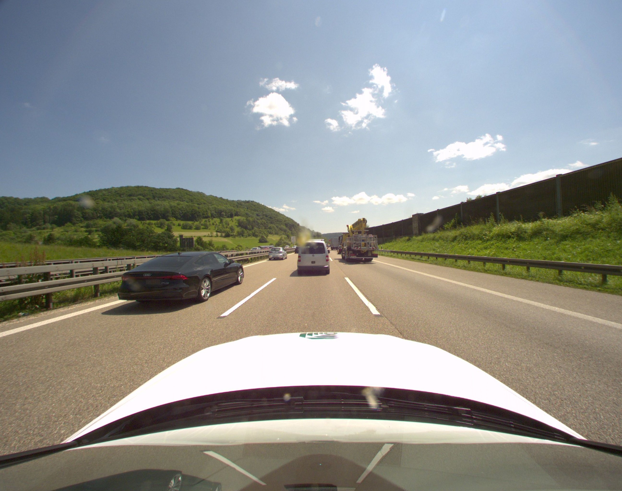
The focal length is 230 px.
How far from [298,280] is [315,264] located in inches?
63.8

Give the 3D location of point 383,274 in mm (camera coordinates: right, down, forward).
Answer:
(3335, 1490, 11394)

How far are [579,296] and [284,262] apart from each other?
18.5 m

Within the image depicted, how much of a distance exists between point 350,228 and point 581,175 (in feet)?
54.4

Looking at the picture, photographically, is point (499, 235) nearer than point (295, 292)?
No

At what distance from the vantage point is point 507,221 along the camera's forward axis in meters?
18.7

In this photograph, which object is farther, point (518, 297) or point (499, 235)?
point (499, 235)

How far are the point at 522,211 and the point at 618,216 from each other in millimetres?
7833

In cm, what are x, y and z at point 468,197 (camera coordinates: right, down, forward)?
(1947, -585, 2962)

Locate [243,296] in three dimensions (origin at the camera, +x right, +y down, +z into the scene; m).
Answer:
(-2.24, 1.59, 7.21)

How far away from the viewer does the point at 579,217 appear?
12.4 m

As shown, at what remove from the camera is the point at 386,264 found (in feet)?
58.0

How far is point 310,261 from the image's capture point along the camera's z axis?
38.4 feet

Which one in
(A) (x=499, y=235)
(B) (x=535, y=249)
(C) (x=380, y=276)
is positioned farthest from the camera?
(A) (x=499, y=235)

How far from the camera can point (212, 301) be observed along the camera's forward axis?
6673mm

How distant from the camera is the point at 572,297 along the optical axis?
20.5 ft

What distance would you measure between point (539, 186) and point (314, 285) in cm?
1873

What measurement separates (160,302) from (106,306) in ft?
7.58

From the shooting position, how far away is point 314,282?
9.46 m

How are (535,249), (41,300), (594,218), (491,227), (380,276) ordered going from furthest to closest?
(491,227) > (535,249) > (594,218) > (380,276) > (41,300)

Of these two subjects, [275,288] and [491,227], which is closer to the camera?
[275,288]

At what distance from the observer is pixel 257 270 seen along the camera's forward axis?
1499 cm

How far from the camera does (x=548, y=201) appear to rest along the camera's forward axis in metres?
16.1
